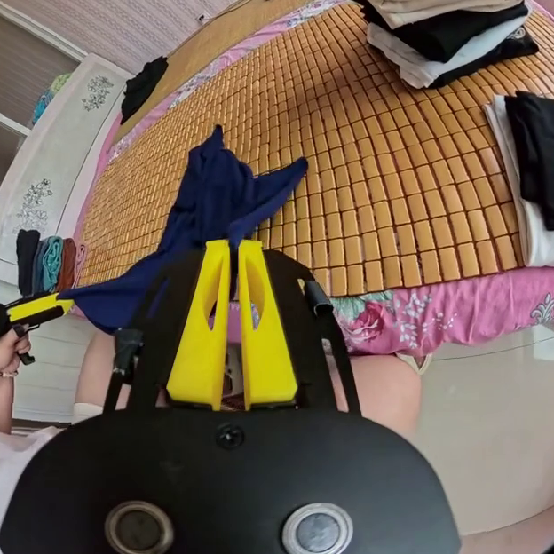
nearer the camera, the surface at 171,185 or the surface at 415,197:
the surface at 415,197
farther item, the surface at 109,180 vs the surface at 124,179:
the surface at 109,180
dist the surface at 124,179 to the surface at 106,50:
180.6 centimetres
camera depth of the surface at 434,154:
32.6 centimetres
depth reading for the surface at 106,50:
129.0 centimetres
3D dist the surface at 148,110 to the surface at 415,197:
155.5 centimetres
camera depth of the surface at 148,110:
115.6 centimetres
